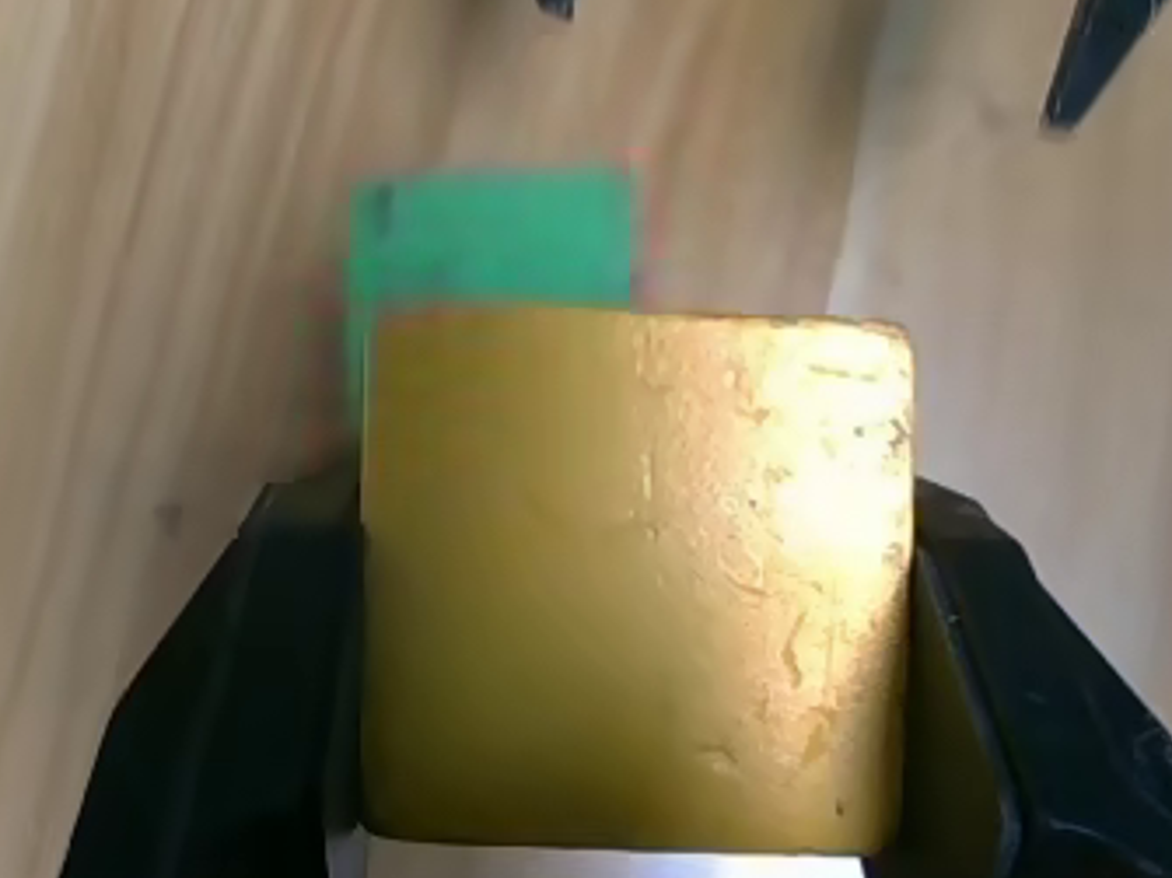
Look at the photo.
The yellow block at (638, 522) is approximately 4 cm in width.
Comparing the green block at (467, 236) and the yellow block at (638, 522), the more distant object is the green block.
